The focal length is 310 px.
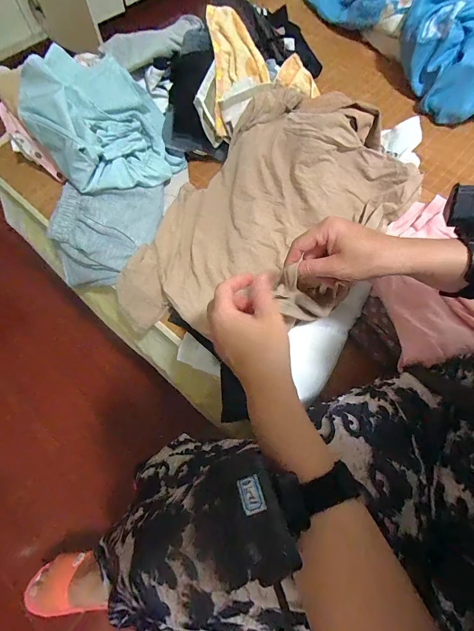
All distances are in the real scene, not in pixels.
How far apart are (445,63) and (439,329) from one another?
663mm

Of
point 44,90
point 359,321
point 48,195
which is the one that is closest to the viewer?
point 359,321

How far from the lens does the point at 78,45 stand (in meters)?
1.528

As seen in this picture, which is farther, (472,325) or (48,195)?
(48,195)

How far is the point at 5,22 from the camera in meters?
1.365

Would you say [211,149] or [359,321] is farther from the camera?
[211,149]

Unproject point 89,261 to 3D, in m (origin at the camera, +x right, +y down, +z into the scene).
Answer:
(-0.272, -0.101, 0.570)

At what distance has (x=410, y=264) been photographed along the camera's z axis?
1.036 ft

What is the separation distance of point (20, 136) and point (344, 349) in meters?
0.756

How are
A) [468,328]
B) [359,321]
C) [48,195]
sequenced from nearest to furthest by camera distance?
[468,328] < [359,321] < [48,195]

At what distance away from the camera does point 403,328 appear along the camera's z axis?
0.428 metres

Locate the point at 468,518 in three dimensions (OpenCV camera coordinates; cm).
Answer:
(19.3, 16.9, 25.7)

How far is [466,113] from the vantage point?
2.265ft

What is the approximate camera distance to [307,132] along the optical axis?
1.708ft

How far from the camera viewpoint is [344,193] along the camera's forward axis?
54.1 cm

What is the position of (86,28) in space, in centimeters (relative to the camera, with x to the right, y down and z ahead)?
(-71.7, -137.4, 147.3)

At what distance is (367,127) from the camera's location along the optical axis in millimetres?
553

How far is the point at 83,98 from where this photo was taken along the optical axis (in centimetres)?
58.4

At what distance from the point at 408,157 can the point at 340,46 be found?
0.587m

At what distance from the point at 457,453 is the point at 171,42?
2.672 feet

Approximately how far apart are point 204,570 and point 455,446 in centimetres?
24.9

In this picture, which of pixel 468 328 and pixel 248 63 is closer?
pixel 468 328

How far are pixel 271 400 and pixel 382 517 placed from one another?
0.143m
